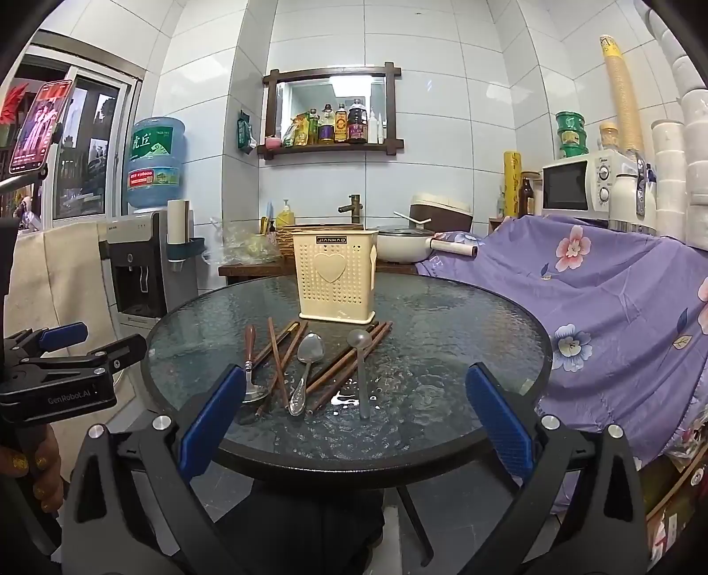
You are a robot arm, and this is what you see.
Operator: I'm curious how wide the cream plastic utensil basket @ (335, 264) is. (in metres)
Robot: Approx. 0.136 metres.
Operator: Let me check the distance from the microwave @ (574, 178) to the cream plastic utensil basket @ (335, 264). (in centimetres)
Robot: Approx. 97.0 centimetres.
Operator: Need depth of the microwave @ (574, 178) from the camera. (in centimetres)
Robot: Approx. 71.2 centimetres.
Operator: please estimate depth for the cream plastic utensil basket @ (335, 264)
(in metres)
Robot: Approx. 0.451 metres.
